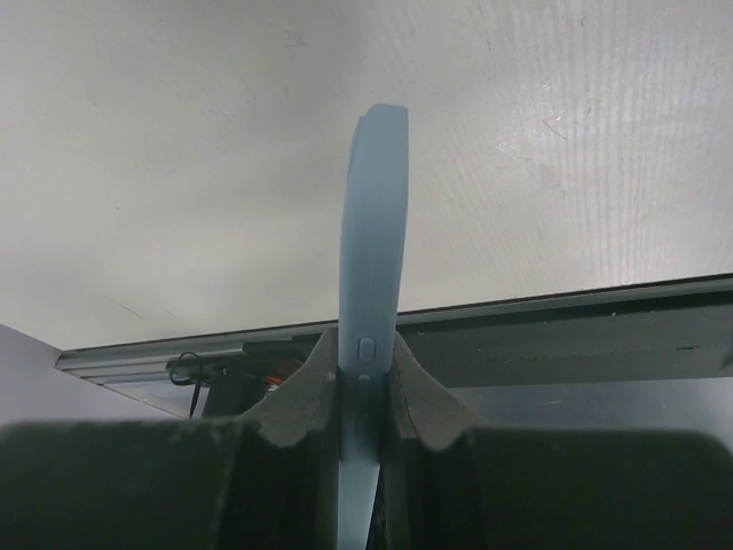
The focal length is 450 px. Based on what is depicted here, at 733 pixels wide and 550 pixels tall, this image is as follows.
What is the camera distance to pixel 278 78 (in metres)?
0.197

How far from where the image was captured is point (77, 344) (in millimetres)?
538

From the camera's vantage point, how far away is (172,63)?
19.7cm

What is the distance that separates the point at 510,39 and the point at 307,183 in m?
0.126

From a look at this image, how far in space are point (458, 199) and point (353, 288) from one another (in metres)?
0.172

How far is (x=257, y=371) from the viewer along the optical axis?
1.636ft

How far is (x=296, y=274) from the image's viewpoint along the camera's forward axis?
0.337 meters

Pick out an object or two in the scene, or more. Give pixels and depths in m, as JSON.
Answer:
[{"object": "case", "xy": [373, 229], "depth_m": 0.086}, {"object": "dark metal rail", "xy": [573, 344], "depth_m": 0.371}]

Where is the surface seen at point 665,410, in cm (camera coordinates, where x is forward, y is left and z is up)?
(47.5, -32.0, -13.9)

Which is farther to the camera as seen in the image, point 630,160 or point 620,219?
point 620,219

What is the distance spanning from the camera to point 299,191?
0.848 feet

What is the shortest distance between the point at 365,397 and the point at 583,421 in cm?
52.6

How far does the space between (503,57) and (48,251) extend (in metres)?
0.360

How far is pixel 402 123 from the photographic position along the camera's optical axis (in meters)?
0.088

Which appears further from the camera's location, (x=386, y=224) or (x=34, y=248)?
(x=34, y=248)

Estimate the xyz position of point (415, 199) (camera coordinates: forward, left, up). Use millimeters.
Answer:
(253, -27, 46)

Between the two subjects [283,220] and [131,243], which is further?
[131,243]

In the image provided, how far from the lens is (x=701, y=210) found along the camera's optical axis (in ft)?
0.762
